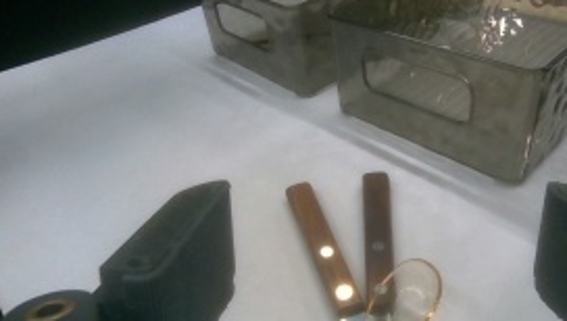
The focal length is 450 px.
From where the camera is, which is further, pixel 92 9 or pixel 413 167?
pixel 92 9

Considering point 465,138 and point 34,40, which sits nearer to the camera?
point 465,138

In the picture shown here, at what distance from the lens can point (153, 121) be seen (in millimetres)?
387

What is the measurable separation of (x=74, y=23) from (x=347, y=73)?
1008mm

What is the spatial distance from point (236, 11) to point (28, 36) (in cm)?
92.0

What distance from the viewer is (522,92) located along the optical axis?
0.719 ft

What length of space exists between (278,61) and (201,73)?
0.326 feet

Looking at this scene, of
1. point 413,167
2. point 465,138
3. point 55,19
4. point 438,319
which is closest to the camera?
point 438,319

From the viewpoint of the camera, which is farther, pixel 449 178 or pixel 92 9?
pixel 92 9

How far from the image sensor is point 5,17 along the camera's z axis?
109.5 cm

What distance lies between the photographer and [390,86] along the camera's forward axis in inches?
12.06

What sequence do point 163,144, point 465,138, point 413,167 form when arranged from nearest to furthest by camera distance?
point 465,138 → point 413,167 → point 163,144

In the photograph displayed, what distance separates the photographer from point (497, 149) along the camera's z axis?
24.8 cm

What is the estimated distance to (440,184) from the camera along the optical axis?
0.269 metres

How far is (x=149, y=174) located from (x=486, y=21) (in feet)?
1.155

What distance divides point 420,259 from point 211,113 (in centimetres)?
22.2

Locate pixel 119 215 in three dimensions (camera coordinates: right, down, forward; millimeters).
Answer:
(-101, 35, 298)

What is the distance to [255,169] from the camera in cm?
31.2

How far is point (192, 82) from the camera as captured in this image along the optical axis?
0.434 m

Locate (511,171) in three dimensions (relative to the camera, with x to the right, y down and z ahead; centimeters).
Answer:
(13.3, 0.7, 25.0)

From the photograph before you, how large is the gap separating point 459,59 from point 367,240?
0.359 ft

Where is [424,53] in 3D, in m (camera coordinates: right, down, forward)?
(0.081, -0.062, 0.254)

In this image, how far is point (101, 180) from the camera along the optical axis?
332mm
